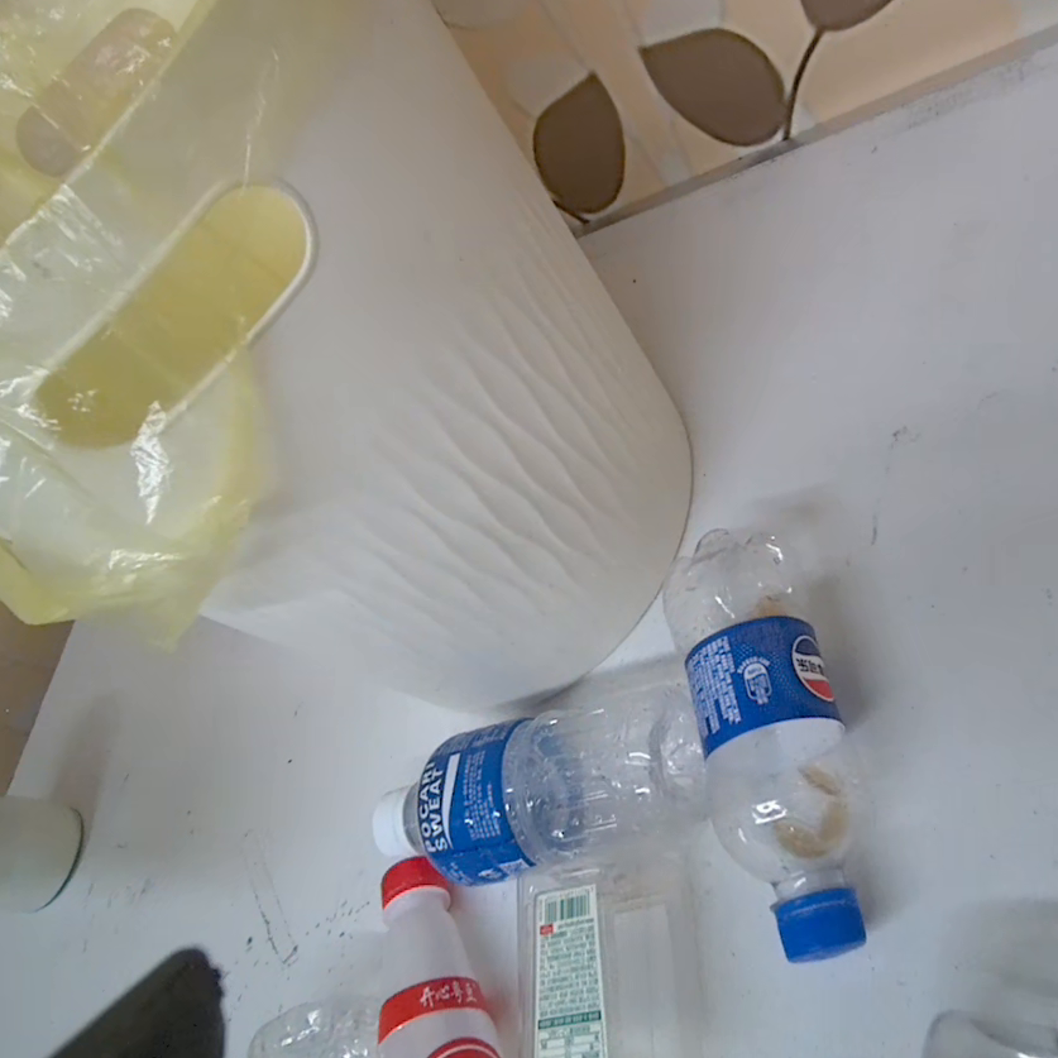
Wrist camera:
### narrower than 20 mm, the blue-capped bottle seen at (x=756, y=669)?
nope

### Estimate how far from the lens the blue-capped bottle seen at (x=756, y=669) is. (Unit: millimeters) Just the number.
327

